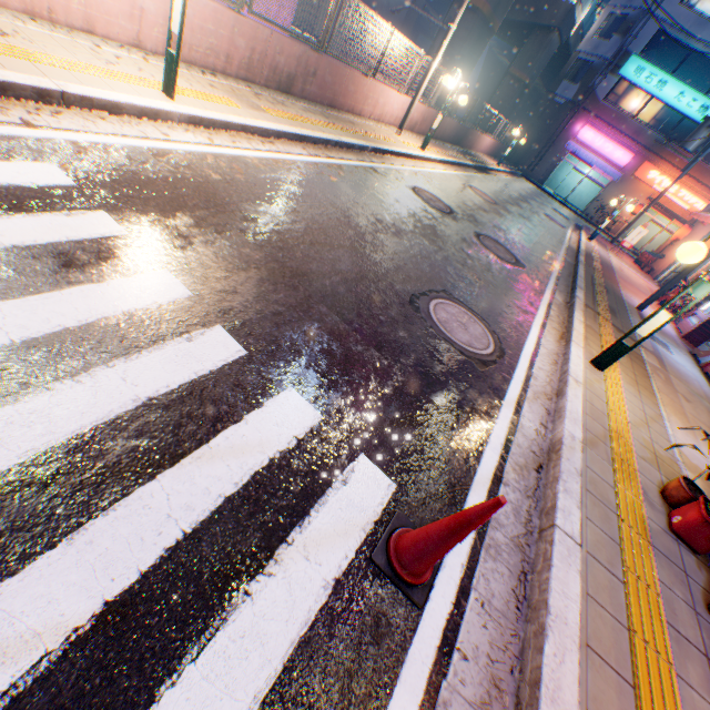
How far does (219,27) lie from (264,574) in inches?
336

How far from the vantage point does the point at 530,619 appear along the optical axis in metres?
2.20

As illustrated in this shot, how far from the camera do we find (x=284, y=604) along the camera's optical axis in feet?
5.70

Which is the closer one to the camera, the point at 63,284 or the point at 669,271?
the point at 63,284

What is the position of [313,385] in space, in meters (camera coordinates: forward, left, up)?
(2.82, 0.33, -0.24)

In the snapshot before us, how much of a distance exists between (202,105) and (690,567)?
26.4ft

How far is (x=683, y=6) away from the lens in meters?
24.4

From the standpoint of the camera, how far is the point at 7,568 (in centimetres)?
140

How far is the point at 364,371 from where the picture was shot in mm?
3229

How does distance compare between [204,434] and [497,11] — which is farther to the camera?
[497,11]

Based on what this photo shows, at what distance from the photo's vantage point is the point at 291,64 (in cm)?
800

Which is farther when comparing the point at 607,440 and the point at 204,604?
the point at 607,440

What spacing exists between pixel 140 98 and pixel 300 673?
6069mm

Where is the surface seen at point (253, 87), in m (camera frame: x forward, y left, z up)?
(7.54, 2.16, 5.69)

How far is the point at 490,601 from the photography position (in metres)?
2.24

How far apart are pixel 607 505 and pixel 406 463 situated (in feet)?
6.53

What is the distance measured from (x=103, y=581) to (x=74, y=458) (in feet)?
1.98

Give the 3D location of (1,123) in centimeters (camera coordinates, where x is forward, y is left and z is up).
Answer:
(324, 323, 211)

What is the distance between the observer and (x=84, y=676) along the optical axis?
1.30m

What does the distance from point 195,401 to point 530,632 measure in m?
2.48

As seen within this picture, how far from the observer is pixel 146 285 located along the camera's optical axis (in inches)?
107

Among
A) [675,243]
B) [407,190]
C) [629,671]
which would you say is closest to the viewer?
[629,671]

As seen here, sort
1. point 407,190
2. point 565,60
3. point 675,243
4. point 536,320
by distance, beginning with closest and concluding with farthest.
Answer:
1. point 536,320
2. point 407,190
3. point 675,243
4. point 565,60
